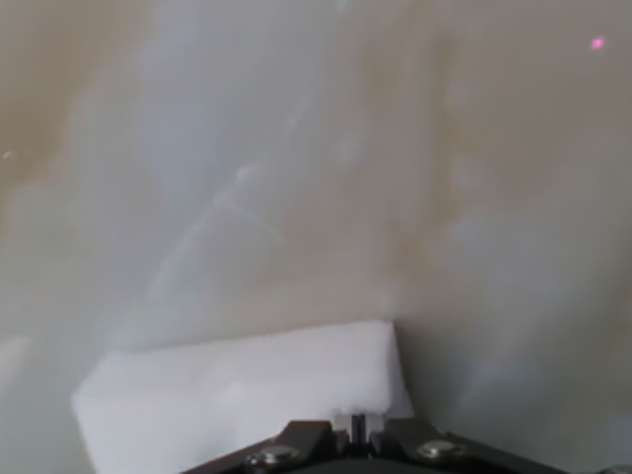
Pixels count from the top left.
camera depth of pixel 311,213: 257 millimeters
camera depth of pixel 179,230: 269 millimeters
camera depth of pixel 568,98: 227 millimeters
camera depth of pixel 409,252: 255 millimeters
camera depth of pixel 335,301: 267 millimeters
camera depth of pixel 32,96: 259 millimeters
